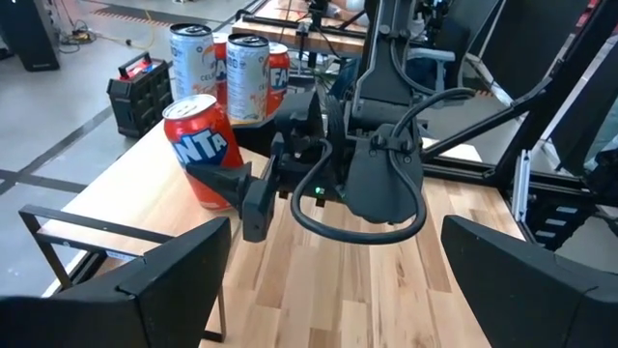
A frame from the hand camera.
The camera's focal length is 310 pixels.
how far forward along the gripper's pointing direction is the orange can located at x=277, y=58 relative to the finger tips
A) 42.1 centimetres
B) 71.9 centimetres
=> A
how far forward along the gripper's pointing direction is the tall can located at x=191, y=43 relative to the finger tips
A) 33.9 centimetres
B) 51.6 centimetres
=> A
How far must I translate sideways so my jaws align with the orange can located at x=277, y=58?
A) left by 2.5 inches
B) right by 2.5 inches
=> A
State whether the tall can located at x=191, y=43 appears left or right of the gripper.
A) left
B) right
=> A
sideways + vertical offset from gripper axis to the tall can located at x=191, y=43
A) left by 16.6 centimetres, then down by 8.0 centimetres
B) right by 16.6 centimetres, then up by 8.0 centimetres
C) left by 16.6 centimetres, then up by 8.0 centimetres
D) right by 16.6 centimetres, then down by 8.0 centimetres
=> C
